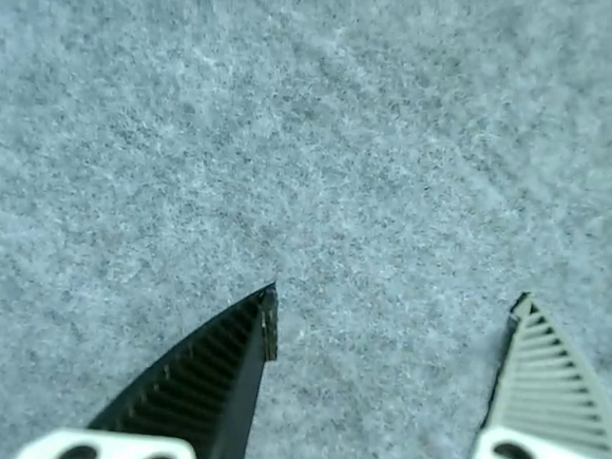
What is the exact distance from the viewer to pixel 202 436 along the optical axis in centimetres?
8.2

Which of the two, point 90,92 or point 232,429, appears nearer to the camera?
point 232,429

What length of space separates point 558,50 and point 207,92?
0.343 feet

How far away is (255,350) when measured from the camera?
11.3 cm

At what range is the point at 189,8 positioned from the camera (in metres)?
0.133

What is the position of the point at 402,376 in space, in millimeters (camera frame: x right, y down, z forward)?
(32, 48, 156)

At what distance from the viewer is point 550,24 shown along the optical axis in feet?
0.464

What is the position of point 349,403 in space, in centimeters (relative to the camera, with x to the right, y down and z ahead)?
(1.4, 5.7, 15.6)

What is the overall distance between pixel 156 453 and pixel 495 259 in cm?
11.7

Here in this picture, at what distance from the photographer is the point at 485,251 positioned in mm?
151

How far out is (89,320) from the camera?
14.6cm

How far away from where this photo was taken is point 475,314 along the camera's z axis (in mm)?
154

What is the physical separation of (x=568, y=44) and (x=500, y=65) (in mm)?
21

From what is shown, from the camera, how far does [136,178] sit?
0.140 meters

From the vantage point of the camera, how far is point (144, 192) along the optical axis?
141 mm

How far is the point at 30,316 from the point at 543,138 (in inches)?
6.51

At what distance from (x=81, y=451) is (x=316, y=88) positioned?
0.107m

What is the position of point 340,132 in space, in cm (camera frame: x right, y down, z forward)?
(1.0, -2.9, 14.2)

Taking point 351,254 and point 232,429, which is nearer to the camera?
point 232,429

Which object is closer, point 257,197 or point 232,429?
point 232,429

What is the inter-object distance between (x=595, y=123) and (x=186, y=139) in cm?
12.4
